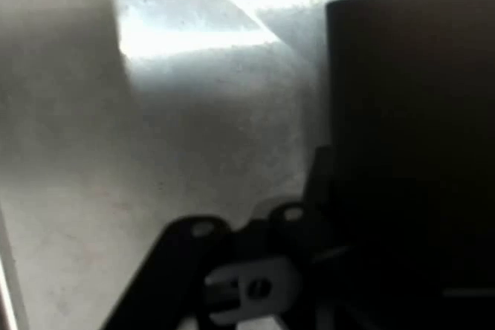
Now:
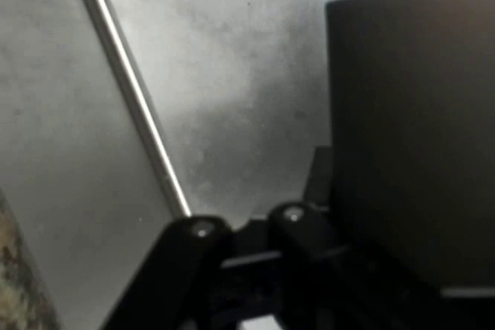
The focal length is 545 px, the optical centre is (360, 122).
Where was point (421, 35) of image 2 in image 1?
moved
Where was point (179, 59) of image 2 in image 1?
[63, 222]
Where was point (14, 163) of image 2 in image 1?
out of view
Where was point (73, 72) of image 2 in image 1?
out of view
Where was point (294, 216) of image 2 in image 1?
on the gripper
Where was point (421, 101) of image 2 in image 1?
moved
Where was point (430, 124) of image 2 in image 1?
moved
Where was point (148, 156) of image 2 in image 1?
out of view
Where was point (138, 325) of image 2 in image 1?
on the gripper
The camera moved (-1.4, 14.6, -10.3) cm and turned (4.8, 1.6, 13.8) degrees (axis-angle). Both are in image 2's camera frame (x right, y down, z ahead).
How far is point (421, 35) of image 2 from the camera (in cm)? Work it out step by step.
Match in image 1: it moved, so can't triangulate
Depth by eye ≈ 10.3 cm
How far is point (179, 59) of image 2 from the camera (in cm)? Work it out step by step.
Match in image 1: (63, 222)
Lens distortion: small
Without the rotation = (63, 222) rotated by (-4.8, -1.6, -13.8) degrees = (75, 345)
Parallax in y = 345 - 59 = 286 px
Pixels from centre = 345 - 122 = 223 px
Depth = (focal length × move down - pixels from centre × move ahead) / parallax = (545 × 14.6 - 223 × (-10.3)) / 286 = (7957 - (-2296.9)) / 286 = 10253.9 / 286 = 35.9 cm
